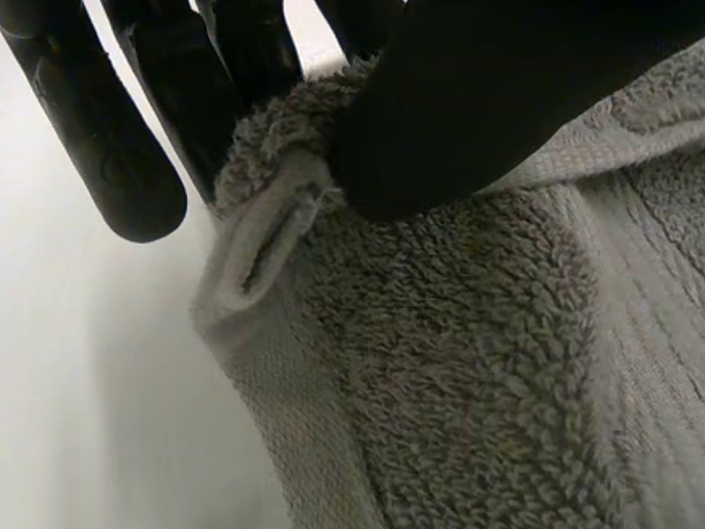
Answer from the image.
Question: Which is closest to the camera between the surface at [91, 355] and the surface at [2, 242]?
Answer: the surface at [91, 355]

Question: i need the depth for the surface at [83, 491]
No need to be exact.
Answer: That's 0.17 meters.

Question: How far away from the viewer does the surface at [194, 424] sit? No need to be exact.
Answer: I'd say 0.18 meters.

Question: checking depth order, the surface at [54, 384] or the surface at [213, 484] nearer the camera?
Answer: That's the surface at [213, 484].

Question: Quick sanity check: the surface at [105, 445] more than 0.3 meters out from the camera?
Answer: No

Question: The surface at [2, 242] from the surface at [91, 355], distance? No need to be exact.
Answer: About 0.09 meters, straight-line.

